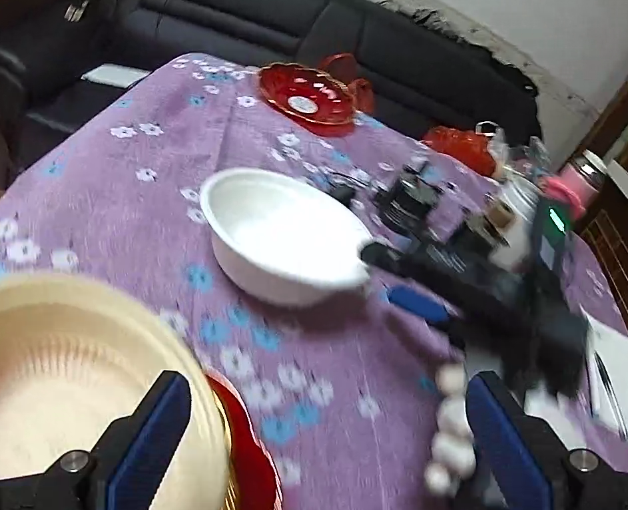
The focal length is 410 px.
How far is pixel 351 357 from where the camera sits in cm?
32.8

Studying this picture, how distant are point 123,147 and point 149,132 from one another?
1.79 inches

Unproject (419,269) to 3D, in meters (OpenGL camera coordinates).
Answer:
(0.064, -0.009, -0.244)

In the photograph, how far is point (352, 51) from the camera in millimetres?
1312

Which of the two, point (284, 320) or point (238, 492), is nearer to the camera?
point (238, 492)

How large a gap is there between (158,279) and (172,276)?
12 millimetres

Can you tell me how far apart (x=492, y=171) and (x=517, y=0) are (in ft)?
2.858

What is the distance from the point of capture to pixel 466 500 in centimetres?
17.9

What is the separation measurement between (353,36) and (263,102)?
0.931 meters

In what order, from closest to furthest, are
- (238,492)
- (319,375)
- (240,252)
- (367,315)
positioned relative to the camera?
1. (238,492)
2. (240,252)
3. (319,375)
4. (367,315)

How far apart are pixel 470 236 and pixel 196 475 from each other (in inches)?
16.16

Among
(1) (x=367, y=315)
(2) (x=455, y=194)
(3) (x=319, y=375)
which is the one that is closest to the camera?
(3) (x=319, y=375)

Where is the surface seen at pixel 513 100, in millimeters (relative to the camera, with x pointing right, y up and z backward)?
(796, 623, -1424)

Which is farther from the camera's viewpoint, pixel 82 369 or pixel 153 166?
pixel 153 166

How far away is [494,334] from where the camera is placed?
21.3cm

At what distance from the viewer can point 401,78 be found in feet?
4.522

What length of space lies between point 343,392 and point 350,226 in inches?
5.80

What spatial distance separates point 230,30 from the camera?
4.116 feet

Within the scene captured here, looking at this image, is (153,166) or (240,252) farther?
(153,166)

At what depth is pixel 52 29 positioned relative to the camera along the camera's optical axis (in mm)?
966

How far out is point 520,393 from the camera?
198 millimetres

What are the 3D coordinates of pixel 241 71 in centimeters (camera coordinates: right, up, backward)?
(-11.9, 29.7, -61.2)

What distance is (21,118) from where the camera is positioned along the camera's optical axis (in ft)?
2.951
